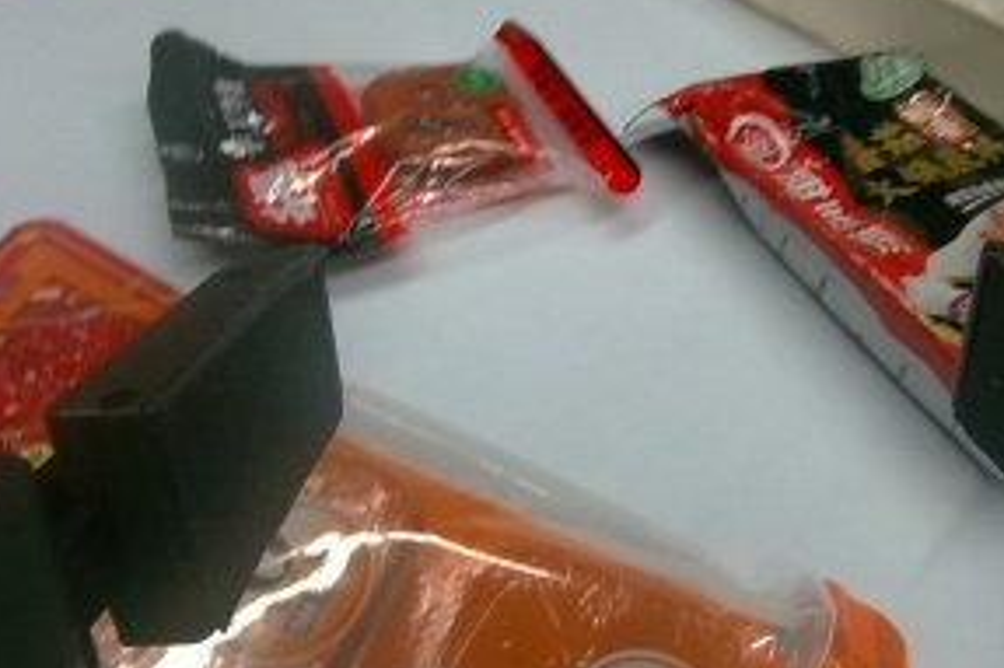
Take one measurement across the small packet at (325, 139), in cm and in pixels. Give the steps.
Physical span: about 15.1 cm
Opposite edges: (160, 144), (607, 131)
Span in the image = sqrt((607 - 160)^2 + (144 - 131)^2) = 447 px
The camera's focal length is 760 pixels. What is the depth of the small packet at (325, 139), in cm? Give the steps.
Distance = focal length * physical span / span in the image = 760 * 15.1 / 447 = 25.7 cm
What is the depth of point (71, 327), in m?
0.202
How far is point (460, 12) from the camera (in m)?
0.365
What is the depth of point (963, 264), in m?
0.246
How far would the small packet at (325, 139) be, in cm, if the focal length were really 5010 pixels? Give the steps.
Distance = focal length * physical span / span in the image = 5010 * 15.1 / 447 = 169.2 cm
